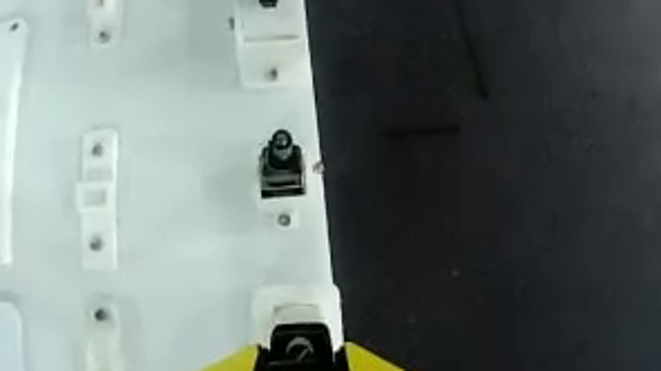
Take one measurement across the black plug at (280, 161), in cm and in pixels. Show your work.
Physical size: about 2.4 cm
Endpoints: (278, 130), (283, 195)
Size in the image = sqrt((283 - 278)^2 + (195 - 130)^2) = 65 px
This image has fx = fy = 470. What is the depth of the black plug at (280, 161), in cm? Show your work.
Distance from the camera = focal length * physical size / size in the image = 470 * 2.4 / 65 = 17.4 cm
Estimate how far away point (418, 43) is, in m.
0.222
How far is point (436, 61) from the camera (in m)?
0.221
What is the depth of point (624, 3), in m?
0.248
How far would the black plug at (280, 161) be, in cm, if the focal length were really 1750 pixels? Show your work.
Distance from the camera = focal length * physical size / size in the image = 1750 * 2.4 / 65 = 64.6 cm
